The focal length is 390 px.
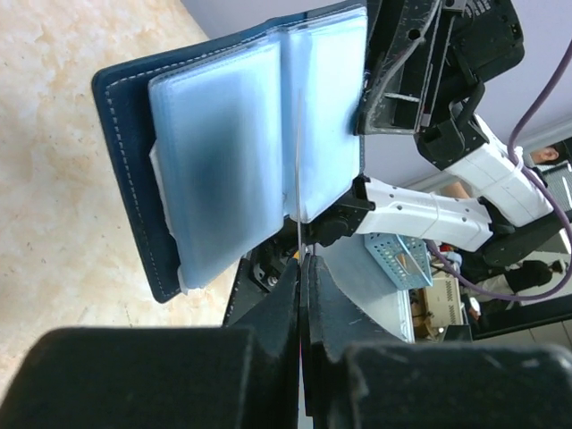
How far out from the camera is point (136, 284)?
0.353 meters

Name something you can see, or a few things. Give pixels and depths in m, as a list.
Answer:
- thin inner sheet [305, 178]: 0.195 m

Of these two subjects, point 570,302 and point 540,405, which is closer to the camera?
point 540,405

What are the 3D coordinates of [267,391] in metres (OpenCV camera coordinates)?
(-0.002, 0.021, 0.046)

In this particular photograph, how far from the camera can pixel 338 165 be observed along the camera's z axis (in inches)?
8.67

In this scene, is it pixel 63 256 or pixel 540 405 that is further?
pixel 63 256

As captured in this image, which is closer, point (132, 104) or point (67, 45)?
point (132, 104)

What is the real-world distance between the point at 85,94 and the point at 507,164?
45.1 centimetres

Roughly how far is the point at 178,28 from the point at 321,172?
0.479 m

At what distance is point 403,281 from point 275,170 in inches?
32.31

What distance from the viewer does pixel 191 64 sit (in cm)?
12.4

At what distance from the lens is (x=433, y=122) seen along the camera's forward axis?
0.365 m

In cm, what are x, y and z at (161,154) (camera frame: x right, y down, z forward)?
(-4.0, -1.9, 12.6)

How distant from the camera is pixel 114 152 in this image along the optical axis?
11.8 cm

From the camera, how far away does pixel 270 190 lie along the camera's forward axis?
17.5 centimetres

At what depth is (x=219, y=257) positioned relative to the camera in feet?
0.532

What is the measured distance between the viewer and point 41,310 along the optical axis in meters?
0.281

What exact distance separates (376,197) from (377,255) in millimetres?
422
